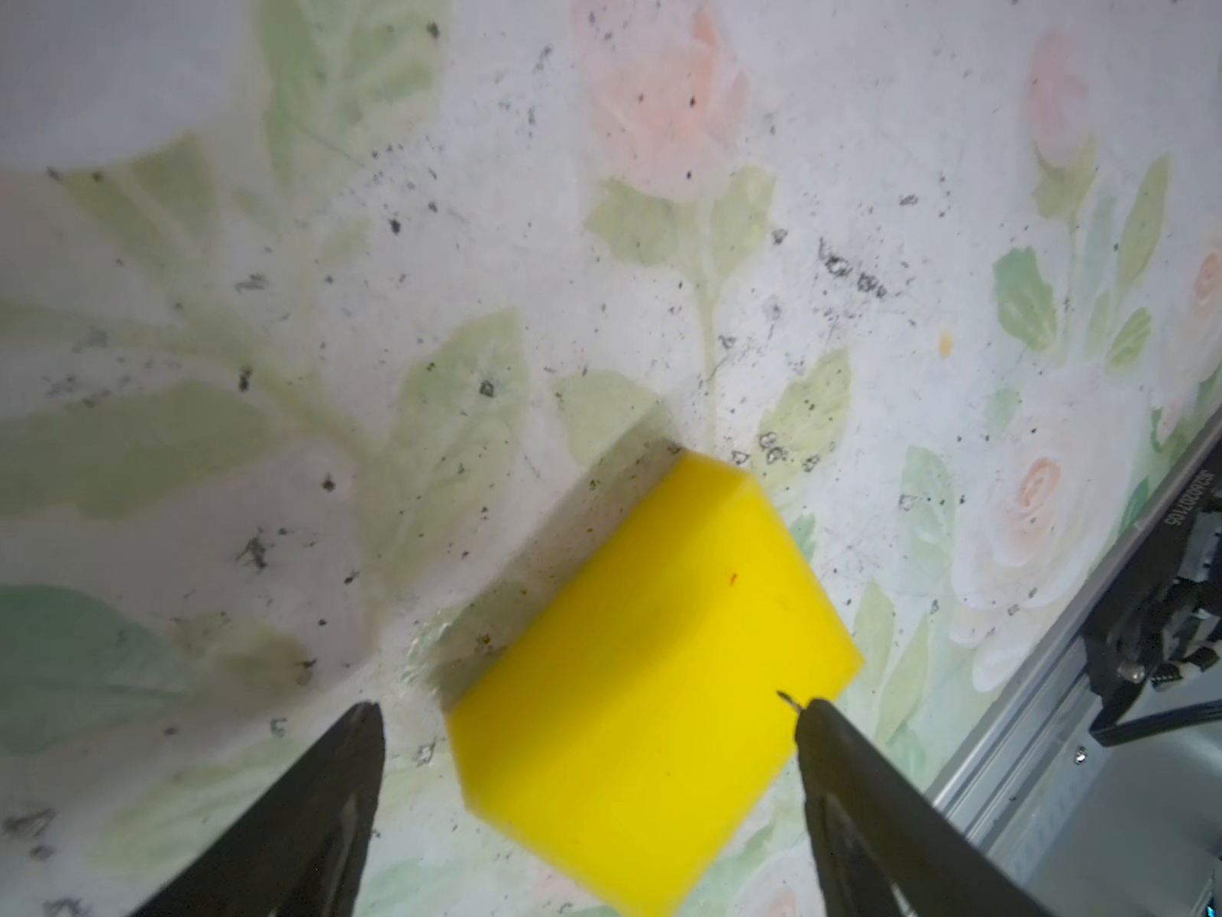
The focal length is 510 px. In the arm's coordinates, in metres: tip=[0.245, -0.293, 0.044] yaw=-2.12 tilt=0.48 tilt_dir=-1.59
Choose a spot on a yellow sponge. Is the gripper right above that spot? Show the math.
Yellow sponge: pixel (624, 733)
Where the gripper would land: (574, 695)
Error right in the picture ≈ 0.012 m
Error up in the picture ≈ -0.012 m
Picture right, in the arm's axes = (cos(yaw), sin(yaw)) = (cos(-2.12), sin(-2.12)) = (-0.522, -0.853)
Picture up, in the arm's axes = (-sin(yaw), cos(yaw)) = (0.853, -0.522)
Move = error right · picture right + error up · picture up = 0.012 · (-0.522, -0.853) + (-0.012) · (0.853, -0.522) = (-0.017, -0.004) m
New position = tip + move = (0.245, -0.293) + (-0.017, -0.004) = (0.228, -0.297) m
Distance to move = √((-0.017)² + (-0.004)²) = 0.017 m
Lined up (within 0.02 m)? 0.017 < 0.02, so yes
